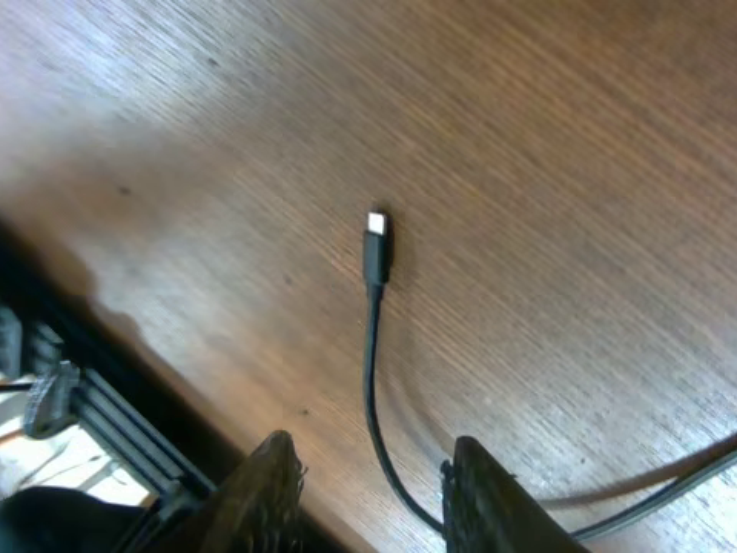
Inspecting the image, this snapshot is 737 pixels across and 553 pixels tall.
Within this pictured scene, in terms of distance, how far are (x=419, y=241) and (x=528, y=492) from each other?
10.9 centimetres

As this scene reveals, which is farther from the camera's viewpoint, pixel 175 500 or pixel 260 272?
pixel 175 500

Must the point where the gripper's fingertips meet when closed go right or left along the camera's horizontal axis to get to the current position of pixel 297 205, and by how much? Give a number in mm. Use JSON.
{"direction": "left", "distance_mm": 29}

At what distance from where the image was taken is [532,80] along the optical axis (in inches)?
5.51

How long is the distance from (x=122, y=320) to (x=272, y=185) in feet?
0.484

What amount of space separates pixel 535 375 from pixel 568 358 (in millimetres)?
14

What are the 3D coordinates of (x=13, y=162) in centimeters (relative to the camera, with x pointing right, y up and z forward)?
(-19.8, 6.4, 27.8)

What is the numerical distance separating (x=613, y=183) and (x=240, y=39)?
136mm

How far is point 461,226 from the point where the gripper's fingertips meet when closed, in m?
0.093

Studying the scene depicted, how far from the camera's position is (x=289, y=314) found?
0.220m

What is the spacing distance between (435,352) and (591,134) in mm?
94

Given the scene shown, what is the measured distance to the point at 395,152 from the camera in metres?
0.168

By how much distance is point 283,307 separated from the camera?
0.723 ft

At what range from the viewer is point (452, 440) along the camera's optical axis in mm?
203

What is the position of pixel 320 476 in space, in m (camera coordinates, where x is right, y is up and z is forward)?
(-0.024, -0.102, 0.253)

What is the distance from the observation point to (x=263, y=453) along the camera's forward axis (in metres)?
0.082

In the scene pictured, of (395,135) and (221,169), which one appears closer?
(395,135)

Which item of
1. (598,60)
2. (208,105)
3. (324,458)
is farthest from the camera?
(324,458)

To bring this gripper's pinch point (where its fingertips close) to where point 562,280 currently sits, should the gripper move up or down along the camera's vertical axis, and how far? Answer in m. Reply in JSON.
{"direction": "up", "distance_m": 0.033}

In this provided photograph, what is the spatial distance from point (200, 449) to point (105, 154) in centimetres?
17.3

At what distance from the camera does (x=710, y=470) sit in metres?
0.155

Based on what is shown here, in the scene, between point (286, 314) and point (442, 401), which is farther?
point (286, 314)

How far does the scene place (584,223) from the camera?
148 mm

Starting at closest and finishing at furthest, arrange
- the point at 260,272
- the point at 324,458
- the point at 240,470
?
the point at 240,470 → the point at 260,272 → the point at 324,458

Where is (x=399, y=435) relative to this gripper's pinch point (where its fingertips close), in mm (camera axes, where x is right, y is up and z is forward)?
(12, -34, 121)

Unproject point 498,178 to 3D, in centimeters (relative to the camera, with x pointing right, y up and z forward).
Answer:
(4.1, 3.0, 15.5)

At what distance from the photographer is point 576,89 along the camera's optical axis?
0.136m
